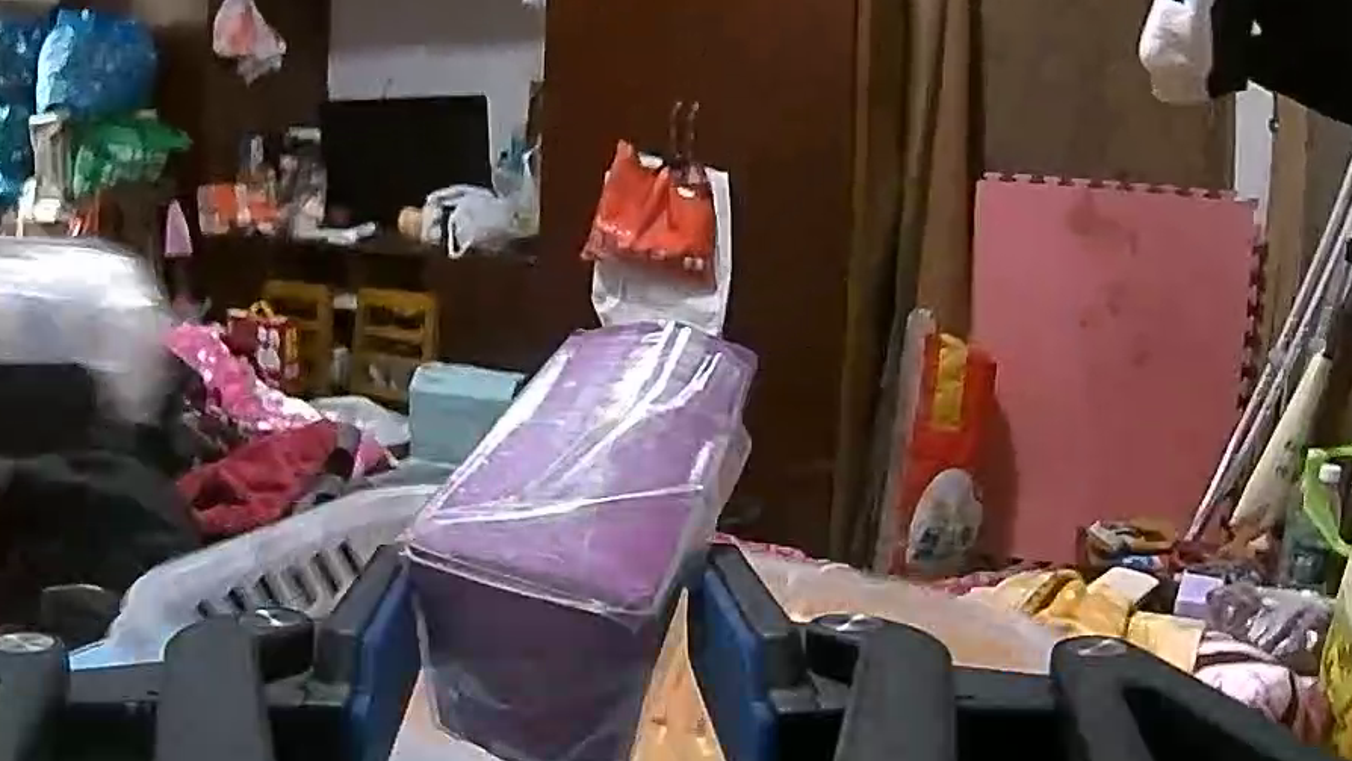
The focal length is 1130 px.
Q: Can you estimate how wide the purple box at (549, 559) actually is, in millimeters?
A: around 30 millimeters
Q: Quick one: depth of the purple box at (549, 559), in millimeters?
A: around 123 millimeters
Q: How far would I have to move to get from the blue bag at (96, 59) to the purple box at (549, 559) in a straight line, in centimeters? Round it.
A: around 340 centimeters
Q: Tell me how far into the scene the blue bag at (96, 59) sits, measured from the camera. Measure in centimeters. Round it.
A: around 313 centimeters
